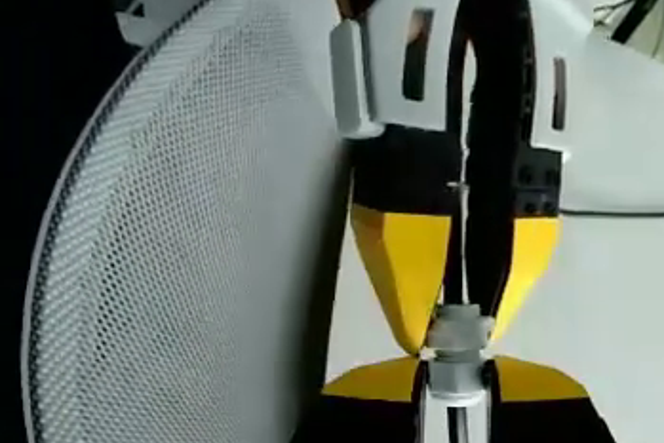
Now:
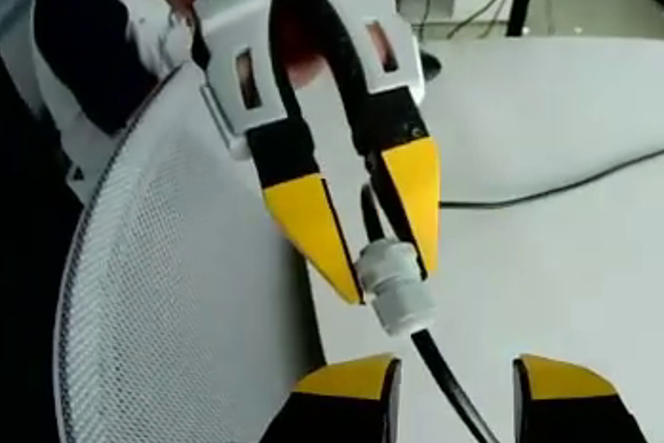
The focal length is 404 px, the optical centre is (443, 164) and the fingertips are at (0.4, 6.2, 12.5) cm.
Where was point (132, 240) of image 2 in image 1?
[180, 108]
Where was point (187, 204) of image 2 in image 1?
[255, 83]
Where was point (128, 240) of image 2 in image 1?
[176, 106]
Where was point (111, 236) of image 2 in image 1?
[158, 96]
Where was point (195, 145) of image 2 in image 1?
[282, 27]
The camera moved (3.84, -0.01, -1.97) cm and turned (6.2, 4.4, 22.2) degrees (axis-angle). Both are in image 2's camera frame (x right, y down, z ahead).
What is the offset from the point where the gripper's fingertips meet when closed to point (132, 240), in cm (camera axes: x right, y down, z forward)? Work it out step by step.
Match in image 1: (180, 108)
Lens distortion: too large to triangulate
Depth ≈ 19.3 cm
Right of the camera ≈ -19.3 cm
Down from the camera ≈ 4.7 cm
From the fingertips = (right, down, depth) - fingertips = (-19.3, 4.7, 19.3) - (0.4, 6.2, 12.5) = (-19.7, -1.5, 6.8) cm
Would the fingertips close on that exact spot? no
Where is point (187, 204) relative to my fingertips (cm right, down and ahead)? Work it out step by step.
Match in image 1: (255, 83)
Lens distortion: too large to triangulate
Depth ≈ 25.1 cm
Right of the camera ≈ -18.6 cm
Down from the camera ≈ 2.9 cm
From the fingertips = (right, down, depth) - fingertips = (-18.6, 2.9, 25.1) - (0.4, 6.2, 12.5) = (-19.0, -3.3, 12.6) cm
Would the fingertips close on that exact spot? no
